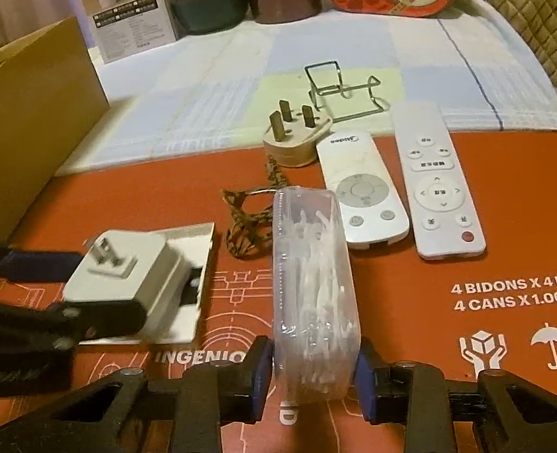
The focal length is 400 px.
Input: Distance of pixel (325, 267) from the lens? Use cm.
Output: Around 13.6 centimeters.
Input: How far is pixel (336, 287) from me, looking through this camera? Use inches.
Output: Around 5.1 inches.
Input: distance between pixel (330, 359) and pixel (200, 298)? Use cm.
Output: Around 12.2 centimeters.
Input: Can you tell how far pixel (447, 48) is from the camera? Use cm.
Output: Around 41.3 centimeters.
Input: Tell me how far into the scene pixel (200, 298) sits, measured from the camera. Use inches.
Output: Around 8.8 inches.
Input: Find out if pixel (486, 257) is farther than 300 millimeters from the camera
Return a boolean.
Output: False
